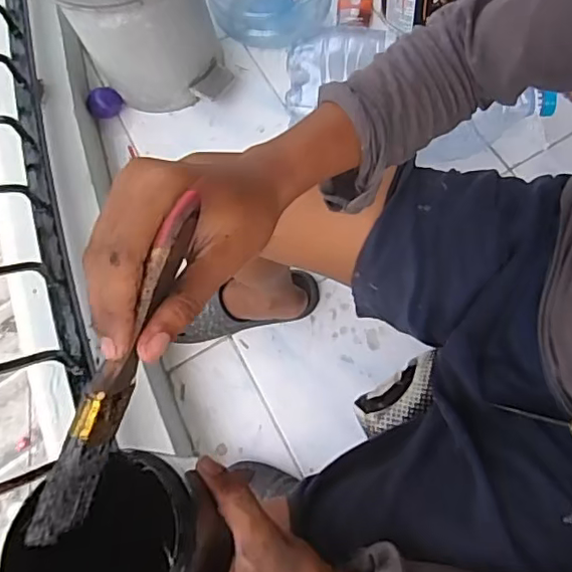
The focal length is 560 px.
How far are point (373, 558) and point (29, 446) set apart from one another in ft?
6.230

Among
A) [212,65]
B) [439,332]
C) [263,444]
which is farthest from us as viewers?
[212,65]

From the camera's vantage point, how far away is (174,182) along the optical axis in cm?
28.8

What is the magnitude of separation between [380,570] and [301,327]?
625 millimetres

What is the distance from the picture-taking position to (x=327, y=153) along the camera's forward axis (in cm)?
36.5

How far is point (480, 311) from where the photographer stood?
49.9 centimetres

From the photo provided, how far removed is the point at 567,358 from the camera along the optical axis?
0.435 meters

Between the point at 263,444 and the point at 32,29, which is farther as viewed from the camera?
the point at 32,29

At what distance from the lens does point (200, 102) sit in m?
1.153

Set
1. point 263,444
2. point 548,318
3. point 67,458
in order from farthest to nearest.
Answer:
point 263,444 > point 548,318 > point 67,458

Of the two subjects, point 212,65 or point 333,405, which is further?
point 212,65

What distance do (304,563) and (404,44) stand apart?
0.359m

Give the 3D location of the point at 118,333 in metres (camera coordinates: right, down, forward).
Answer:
(-0.074, 0.019, 0.283)

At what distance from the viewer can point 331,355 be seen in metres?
0.985

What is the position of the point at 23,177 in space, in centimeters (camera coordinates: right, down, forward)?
(-41.0, -18.0, 96.0)

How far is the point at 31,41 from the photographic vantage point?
111.7 centimetres

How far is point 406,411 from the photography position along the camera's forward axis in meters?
0.616

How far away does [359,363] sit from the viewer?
0.971 m

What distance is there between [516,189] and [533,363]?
169 millimetres

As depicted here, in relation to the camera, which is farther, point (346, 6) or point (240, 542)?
point (346, 6)

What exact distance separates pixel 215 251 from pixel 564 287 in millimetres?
309

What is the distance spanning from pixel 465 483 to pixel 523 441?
0.059m

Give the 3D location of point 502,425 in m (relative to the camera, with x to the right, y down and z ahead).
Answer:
(0.181, 0.115, 0.475)
